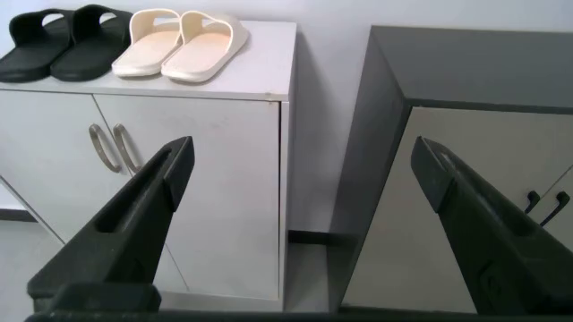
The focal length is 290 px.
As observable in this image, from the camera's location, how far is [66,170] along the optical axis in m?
0.575

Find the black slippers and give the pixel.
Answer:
(54,40)
